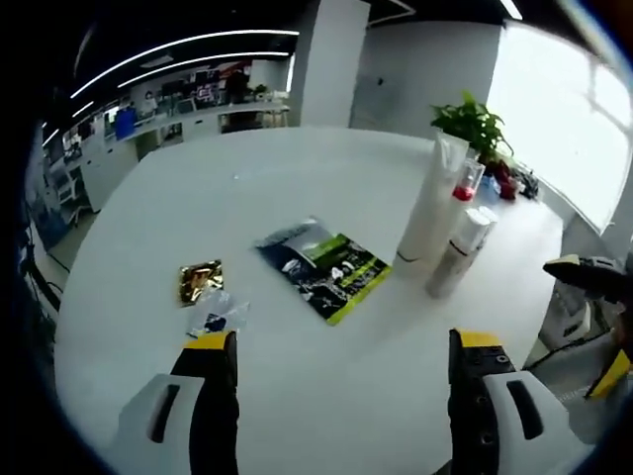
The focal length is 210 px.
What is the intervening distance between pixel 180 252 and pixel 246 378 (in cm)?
20.5

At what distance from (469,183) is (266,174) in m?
0.417

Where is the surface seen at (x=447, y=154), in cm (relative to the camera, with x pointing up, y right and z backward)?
(8.3, 10.3, -16.4)

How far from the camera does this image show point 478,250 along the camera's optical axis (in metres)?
0.211

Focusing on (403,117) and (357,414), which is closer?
(357,414)

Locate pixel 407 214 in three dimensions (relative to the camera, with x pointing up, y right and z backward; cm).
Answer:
(5.9, 14.2, -40.2)

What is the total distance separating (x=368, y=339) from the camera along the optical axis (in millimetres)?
199

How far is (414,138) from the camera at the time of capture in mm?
1249

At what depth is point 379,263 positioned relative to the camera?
282 millimetres

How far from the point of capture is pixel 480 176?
0.669 feet

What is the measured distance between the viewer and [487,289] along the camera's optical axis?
0.890ft

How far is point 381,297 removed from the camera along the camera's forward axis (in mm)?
243

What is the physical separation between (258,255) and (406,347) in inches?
8.40

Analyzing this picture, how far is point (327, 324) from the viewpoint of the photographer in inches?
8.17

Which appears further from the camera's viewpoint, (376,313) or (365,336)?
(376,313)

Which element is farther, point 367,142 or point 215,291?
point 367,142

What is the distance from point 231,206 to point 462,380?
1.287ft

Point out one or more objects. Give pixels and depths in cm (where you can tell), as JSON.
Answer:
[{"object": "clear sachet", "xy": [218, 315]}, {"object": "white tube", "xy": [431, 214], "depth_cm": 20.5}, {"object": "green-and-black packet", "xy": [323, 268], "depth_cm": 26.1}]
